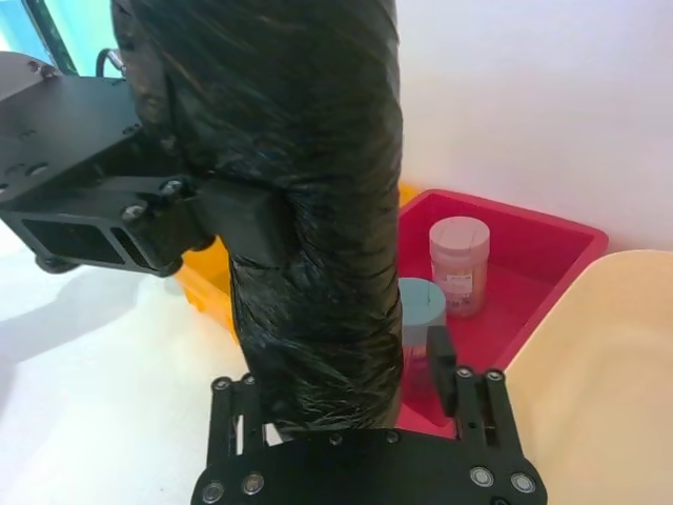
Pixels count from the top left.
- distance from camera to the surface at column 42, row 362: 16.9 inches
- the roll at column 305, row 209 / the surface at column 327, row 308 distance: 1.0 inches
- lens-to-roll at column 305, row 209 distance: 3.9 inches
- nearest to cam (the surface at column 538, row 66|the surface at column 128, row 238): the surface at column 128, row 238
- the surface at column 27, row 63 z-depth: 6.8 inches
